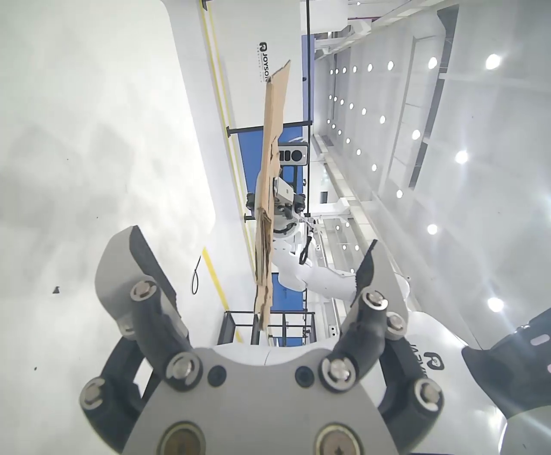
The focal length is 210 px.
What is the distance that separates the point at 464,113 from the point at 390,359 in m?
5.180

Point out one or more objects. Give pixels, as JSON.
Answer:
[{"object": "carton", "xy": [269, 206]}]

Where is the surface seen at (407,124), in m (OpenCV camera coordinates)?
(3.298, -2.429, 4.513)

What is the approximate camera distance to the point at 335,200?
6836 mm

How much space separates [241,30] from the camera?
2.234m

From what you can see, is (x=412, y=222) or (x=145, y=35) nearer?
(x=145, y=35)

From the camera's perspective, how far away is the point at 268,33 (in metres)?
2.222

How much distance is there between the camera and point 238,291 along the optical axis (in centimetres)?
307.1

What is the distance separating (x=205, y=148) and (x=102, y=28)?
2.045m

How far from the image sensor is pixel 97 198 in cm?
27.6

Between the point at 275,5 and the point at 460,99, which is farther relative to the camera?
the point at 460,99

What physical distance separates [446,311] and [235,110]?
5.175 m

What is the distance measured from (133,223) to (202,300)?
1.753m

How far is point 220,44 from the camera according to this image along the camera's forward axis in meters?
2.332

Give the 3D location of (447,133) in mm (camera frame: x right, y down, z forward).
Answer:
(3485, -1856, 3673)

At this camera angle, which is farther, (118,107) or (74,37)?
(118,107)

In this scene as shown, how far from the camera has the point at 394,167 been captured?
5064 mm

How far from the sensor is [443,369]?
325 mm
